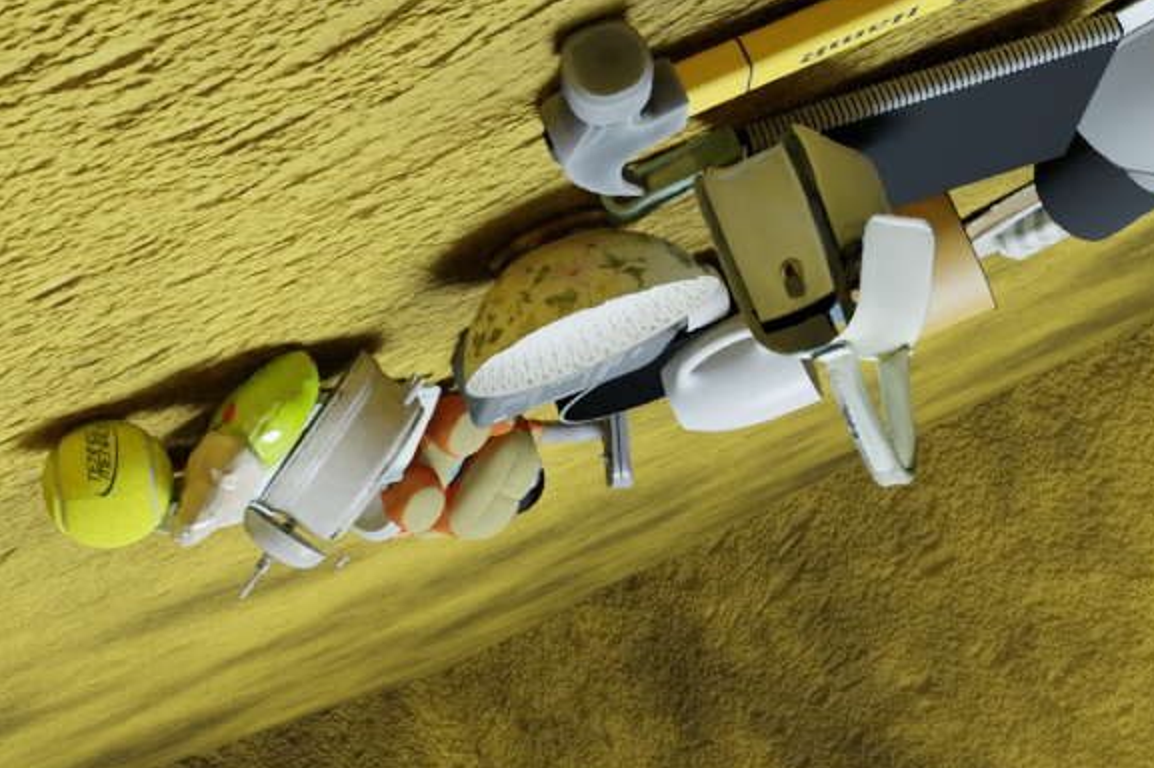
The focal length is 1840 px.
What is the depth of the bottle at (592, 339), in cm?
115.1
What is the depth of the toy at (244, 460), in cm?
96.7
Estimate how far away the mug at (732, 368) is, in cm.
116.9
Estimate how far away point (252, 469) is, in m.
1.089
